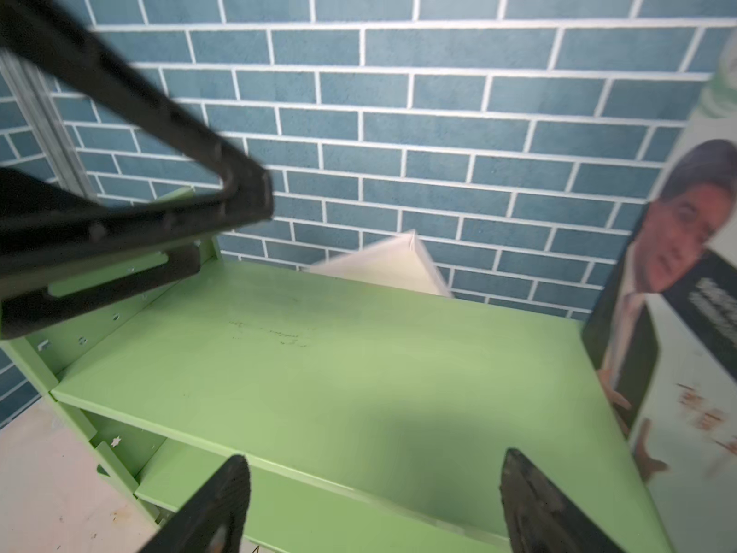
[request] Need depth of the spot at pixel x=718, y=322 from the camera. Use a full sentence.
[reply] The spot at pixel x=718, y=322 lies at roughly 15.1 centimetres from the camera.
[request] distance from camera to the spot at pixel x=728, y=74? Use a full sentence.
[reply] The depth of the spot at pixel x=728, y=74 is 17.4 centimetres.
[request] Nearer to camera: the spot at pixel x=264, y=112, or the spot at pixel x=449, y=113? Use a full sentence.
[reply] Looking at the spot at pixel x=264, y=112 and the spot at pixel x=449, y=113, the camera sits closer to the spot at pixel x=449, y=113.
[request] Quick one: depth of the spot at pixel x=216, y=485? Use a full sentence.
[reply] The distance between the camera and the spot at pixel x=216, y=485 comes out to 7.7 centimetres.
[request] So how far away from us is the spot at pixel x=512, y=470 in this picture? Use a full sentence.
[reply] The spot at pixel x=512, y=470 appears at a camera distance of 8.2 centimetres.
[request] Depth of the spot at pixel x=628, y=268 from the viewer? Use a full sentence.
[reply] The distance between the lens and the spot at pixel x=628, y=268 is 22.8 centimetres.
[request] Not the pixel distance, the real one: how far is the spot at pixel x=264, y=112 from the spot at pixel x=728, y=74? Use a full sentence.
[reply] distance from the spot at pixel x=264, y=112 to the spot at pixel x=728, y=74 is roughly 47.1 centimetres
